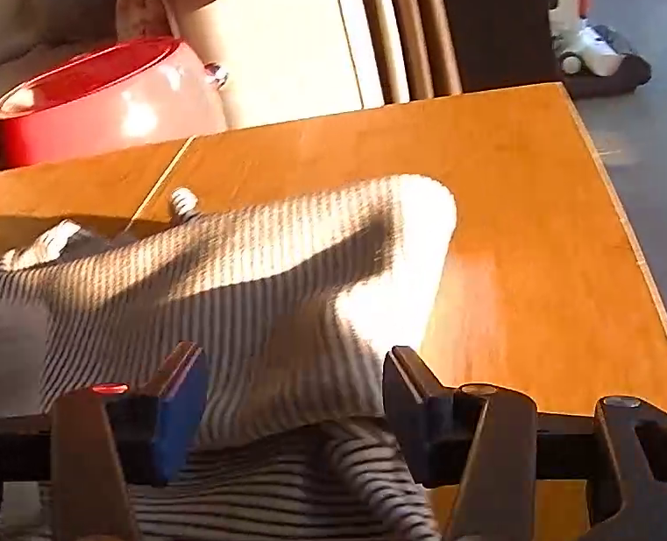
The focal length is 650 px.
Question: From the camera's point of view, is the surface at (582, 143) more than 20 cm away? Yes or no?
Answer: yes

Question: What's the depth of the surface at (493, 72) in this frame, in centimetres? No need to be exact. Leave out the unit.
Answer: 134

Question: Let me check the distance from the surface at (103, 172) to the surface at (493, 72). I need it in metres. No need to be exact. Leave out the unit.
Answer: 1.08

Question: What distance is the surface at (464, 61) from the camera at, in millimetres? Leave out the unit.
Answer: 1305

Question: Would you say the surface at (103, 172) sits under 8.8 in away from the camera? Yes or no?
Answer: no

